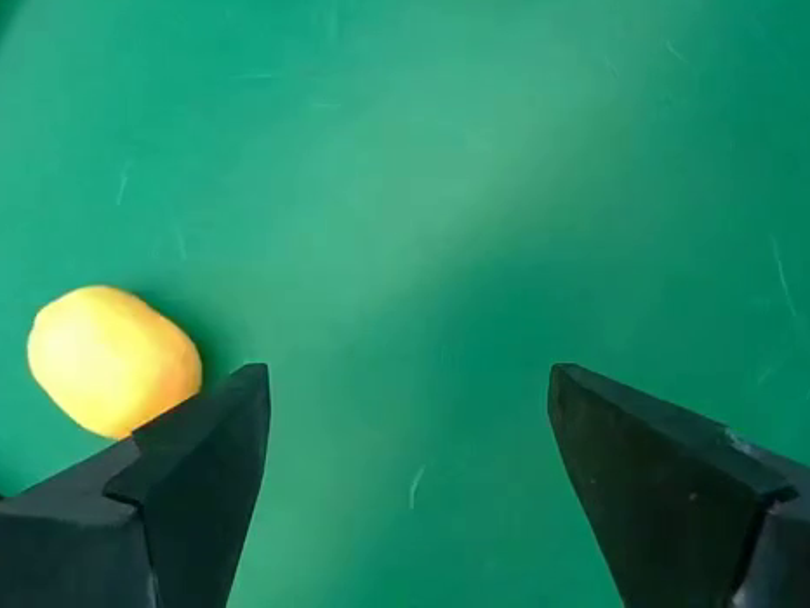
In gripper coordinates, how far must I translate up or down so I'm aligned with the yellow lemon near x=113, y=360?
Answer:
Down by 3.6cm.
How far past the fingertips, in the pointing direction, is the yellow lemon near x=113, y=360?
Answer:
Around 9.1cm.
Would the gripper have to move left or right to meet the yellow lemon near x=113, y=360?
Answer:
Left.
